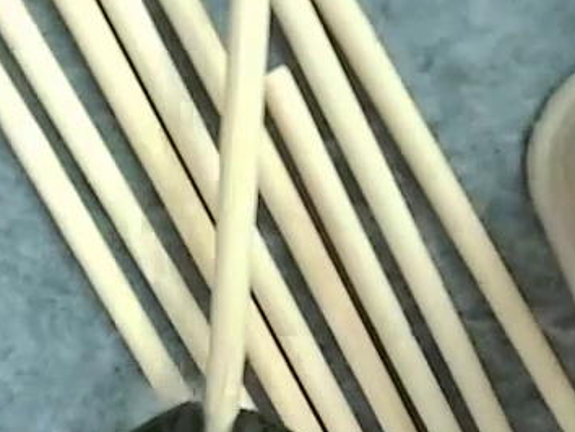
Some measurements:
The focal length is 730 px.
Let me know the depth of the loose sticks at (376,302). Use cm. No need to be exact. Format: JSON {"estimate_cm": 13}
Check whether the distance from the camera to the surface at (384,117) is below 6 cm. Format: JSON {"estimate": false}
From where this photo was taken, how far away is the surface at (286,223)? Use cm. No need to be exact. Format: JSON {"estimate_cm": 13}
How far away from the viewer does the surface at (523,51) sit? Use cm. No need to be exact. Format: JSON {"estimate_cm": 13}
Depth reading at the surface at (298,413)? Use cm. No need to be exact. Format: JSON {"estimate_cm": 14}
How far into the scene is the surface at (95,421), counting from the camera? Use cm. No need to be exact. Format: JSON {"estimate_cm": 14}
